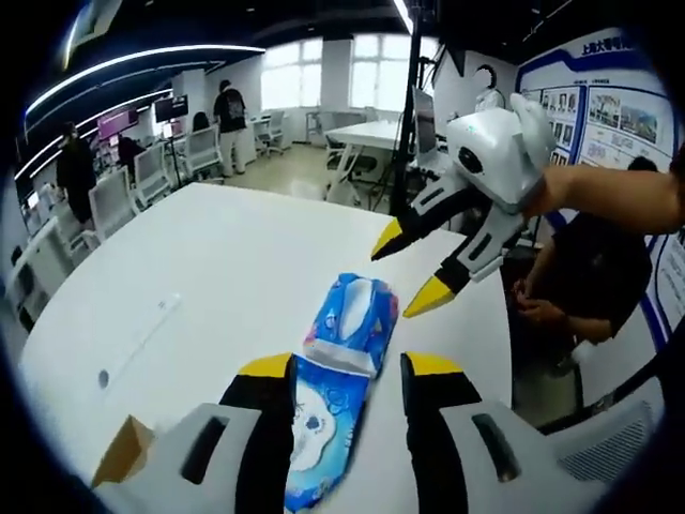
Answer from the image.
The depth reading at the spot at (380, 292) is 30.0 centimetres.
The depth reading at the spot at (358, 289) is 29.5 centimetres.
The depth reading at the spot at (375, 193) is 236.6 centimetres.
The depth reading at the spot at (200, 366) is 23.9 centimetres.
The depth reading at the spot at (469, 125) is 11.9 centimetres.
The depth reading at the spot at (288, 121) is 431.8 centimetres.
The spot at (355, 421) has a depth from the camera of 18.7 centimetres.
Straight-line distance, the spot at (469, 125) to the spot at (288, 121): 531.4 centimetres.
